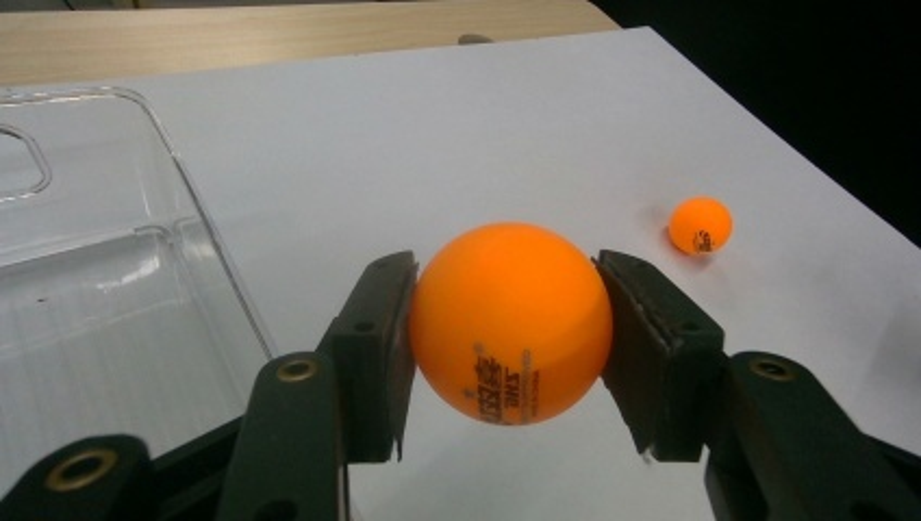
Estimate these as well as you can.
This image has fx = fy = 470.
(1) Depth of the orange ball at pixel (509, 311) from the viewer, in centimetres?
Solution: I'd estimate 6.9 centimetres.
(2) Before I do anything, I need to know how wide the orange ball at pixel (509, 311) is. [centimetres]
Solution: Roughly 3.5 centimetres.
